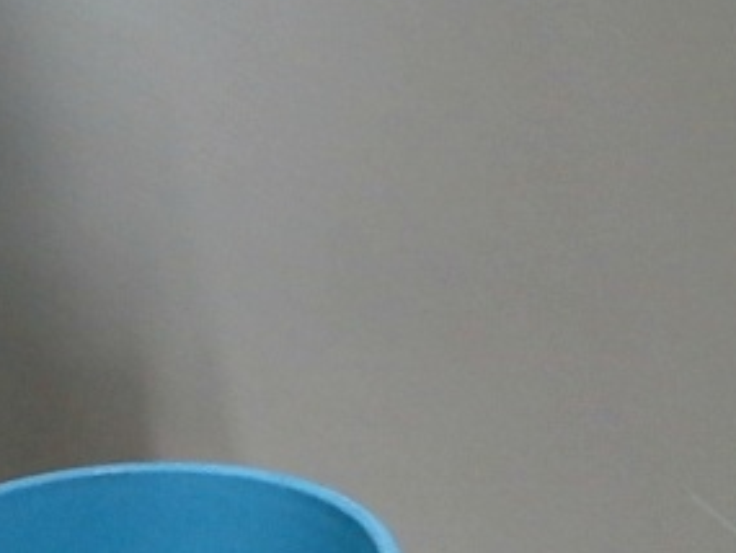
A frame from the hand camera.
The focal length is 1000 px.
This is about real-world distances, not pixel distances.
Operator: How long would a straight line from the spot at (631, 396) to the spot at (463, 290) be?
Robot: 53 mm
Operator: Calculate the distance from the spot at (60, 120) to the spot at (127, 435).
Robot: 79 mm
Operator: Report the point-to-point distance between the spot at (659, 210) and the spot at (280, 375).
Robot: 113 mm
